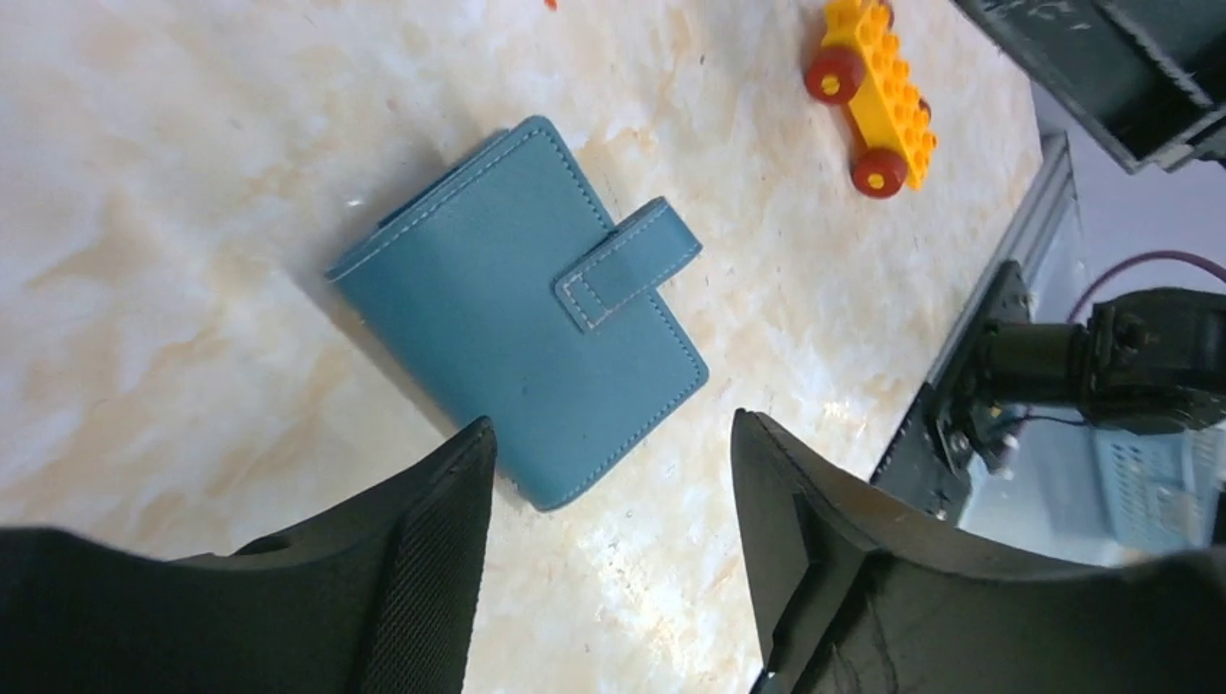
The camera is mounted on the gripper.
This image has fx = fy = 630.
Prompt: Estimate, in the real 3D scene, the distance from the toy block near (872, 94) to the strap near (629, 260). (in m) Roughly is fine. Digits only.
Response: 0.21

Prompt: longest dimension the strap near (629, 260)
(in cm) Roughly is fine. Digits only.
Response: 5

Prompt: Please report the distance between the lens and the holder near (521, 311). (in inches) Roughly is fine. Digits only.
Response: 7

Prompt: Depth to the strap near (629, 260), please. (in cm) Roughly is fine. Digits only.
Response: 19

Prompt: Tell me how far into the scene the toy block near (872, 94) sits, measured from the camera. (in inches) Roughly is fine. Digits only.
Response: 13

